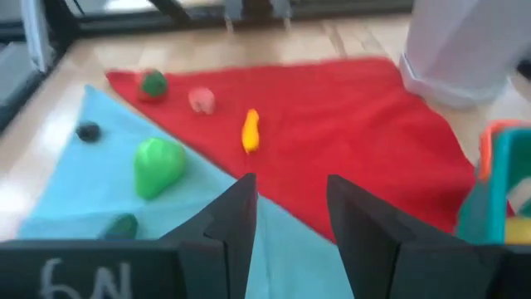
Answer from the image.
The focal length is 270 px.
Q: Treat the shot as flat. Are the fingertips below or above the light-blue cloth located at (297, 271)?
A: above
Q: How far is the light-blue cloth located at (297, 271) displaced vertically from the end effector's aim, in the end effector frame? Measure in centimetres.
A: down 11.5
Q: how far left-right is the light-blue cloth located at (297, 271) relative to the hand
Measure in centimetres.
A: right 1.6
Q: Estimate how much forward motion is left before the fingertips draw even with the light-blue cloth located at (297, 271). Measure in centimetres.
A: 7.4
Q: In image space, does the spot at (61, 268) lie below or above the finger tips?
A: below
